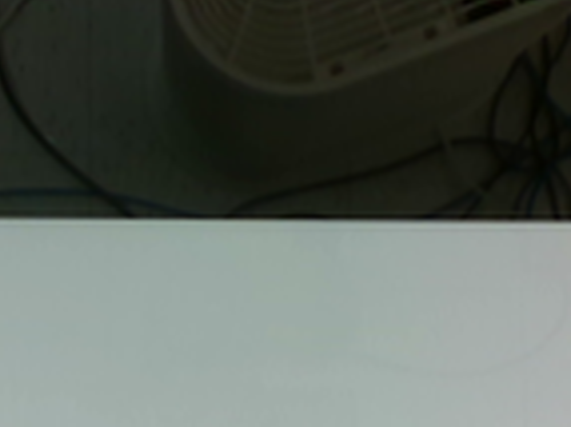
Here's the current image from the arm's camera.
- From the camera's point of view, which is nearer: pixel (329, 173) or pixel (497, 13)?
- pixel (497, 13)
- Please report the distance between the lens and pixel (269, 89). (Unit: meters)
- 1.06 m
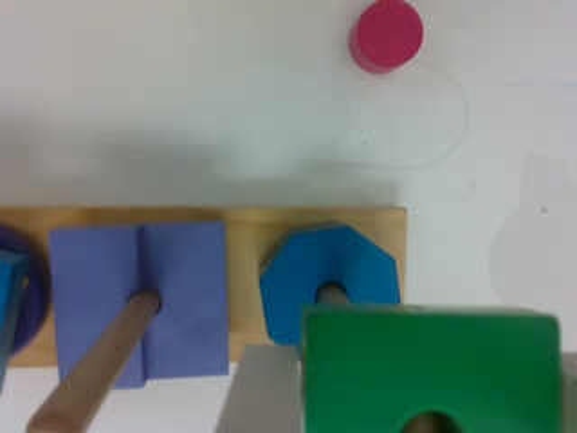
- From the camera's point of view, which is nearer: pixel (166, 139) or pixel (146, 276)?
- pixel (146, 276)
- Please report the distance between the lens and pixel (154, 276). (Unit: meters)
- 0.27 m
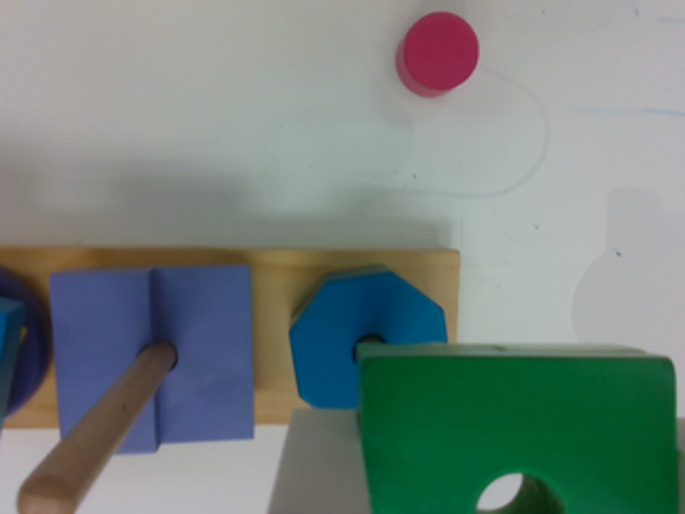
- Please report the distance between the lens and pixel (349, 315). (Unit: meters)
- 0.29 m
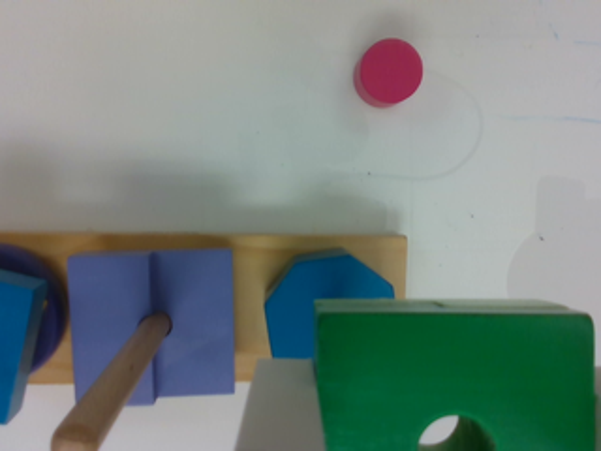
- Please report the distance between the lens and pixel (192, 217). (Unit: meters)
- 0.34 m
